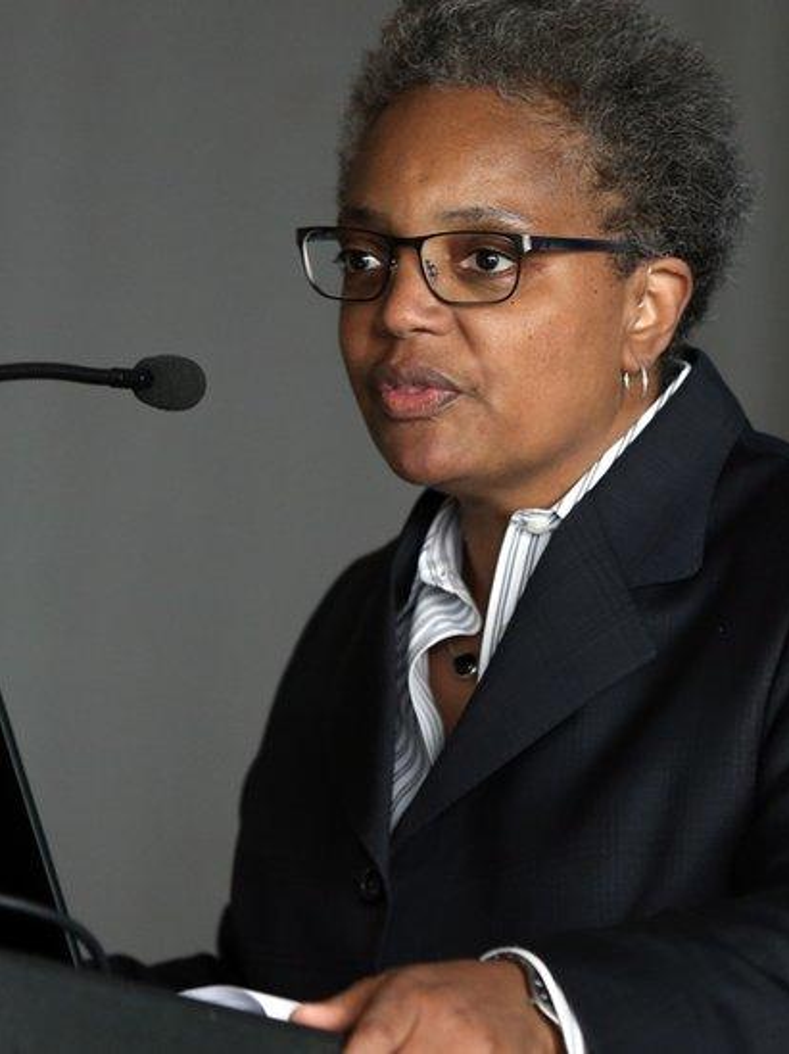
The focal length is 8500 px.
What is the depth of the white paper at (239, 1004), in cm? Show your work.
Opposite edges: (182, 991), (293, 1017)
Actual span ≈ 5.2 cm
Span in pixels = √((293 - 182)² + (1017 - 991)²) = 114 px
Distance = focal length × actual span / span in pixels = 8500 × 5.2 / 114 = 387.7 cm
